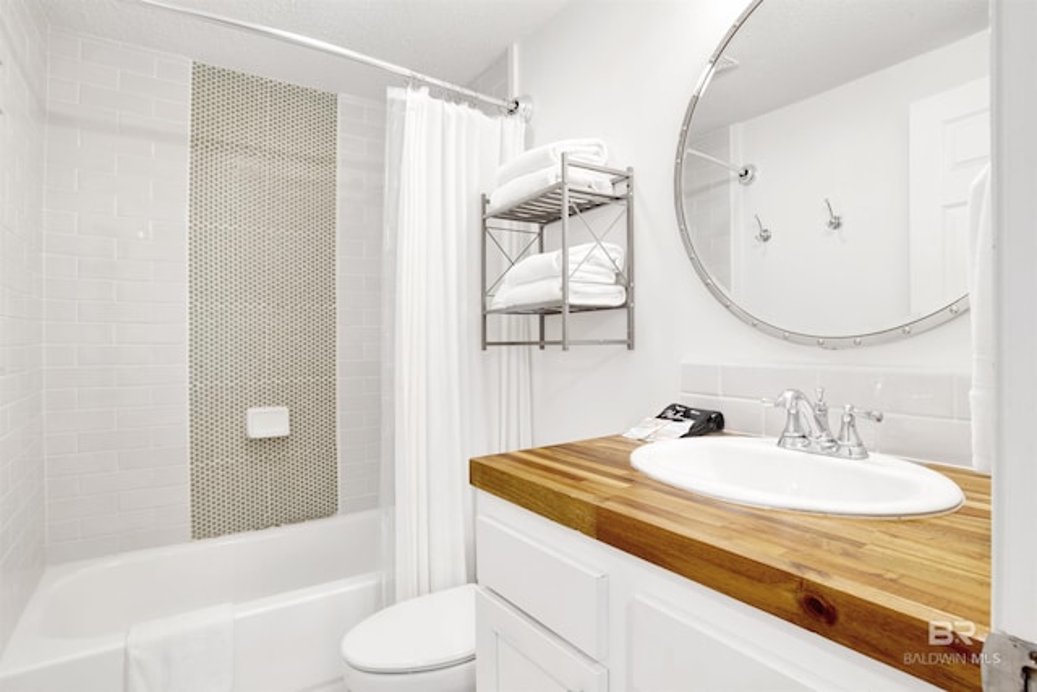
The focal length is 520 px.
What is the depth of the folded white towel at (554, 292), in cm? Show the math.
Endpoints: (495, 294), (626, 291)
Actual size ≈ 37.0 cm
Size in pixels = √((626 - 495)² + (294 - 291)²) = 131 px
Distance from the camera = focal length × actual size / size in pixels = 520 × 37.0 / 131 = 146.9 cm
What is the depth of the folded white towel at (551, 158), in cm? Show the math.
Endpoints: (496, 172), (606, 146)
Actual size ≈ 32.7 cm
Size in pixels = √((606 - 496)² + (172 - 146)²) = 113 px
Distance from the camera = focal length × actual size / size in pixels = 520 × 32.7 / 113 = 150.5 cm
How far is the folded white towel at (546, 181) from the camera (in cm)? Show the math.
Endpoints: (488, 198), (612, 177)
Actual size ≈ 36.4 cm
Size in pixels = √((612 - 488)² + (198 - 177)²) = 126 px
Distance from the camera = focal length × actual size / size in pixels = 520 × 36.4 / 126 = 150.2 cm
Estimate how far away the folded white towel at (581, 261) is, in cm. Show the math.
Endpoints: (510, 267), (623, 264)
Actual size ≈ 32.0 cm
Size in pixels = √((623 - 510)² + (267 - 264)²) = 113 px
Distance from the camera = focal length × actual size / size in pixels = 520 × 32.0 / 113 = 147.3 cm
